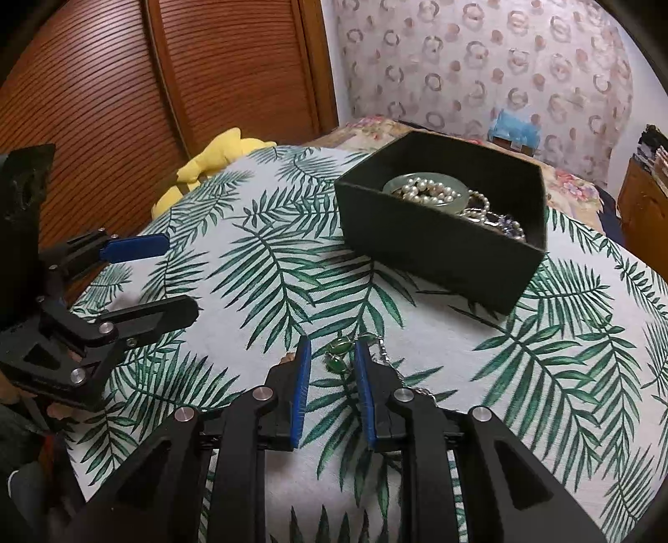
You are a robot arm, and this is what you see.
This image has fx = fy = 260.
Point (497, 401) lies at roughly 104 mm from the camera.
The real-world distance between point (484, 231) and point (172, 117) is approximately 990 mm.
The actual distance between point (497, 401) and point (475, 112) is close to 2038 mm.
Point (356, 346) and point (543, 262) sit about 169 mm from each other.
